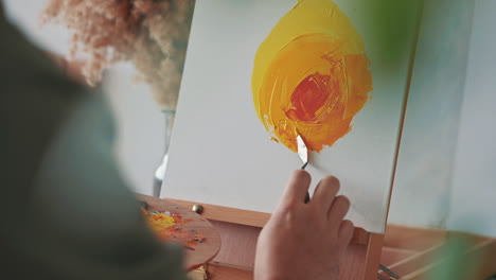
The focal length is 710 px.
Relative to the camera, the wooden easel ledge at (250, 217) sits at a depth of 99.0 cm.
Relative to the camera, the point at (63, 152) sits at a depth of 40.7 cm.
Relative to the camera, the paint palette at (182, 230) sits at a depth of 75.6 cm.
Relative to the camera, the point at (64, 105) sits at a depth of 40.9 cm.
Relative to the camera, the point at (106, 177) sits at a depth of 41.3 cm.
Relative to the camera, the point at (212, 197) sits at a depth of 101.5 cm.
